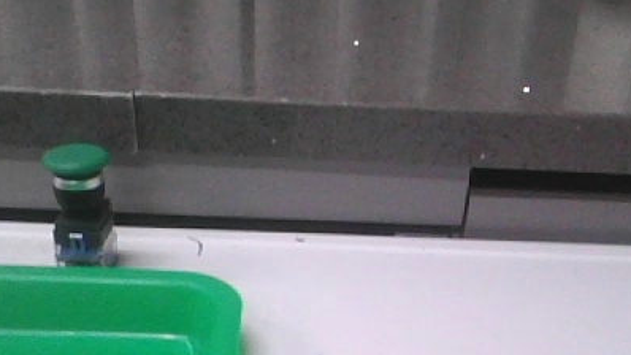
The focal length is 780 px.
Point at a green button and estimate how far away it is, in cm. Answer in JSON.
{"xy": [73, 160], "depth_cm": 44.9}
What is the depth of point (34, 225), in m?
0.54
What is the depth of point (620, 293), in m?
0.49
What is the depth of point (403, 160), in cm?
51.8
